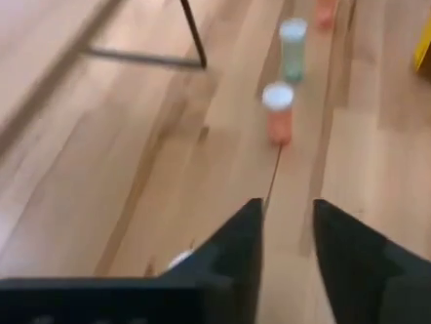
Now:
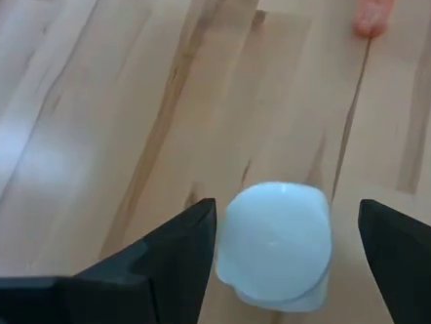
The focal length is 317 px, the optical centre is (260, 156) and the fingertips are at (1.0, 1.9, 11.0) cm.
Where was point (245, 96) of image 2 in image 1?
[193, 188]
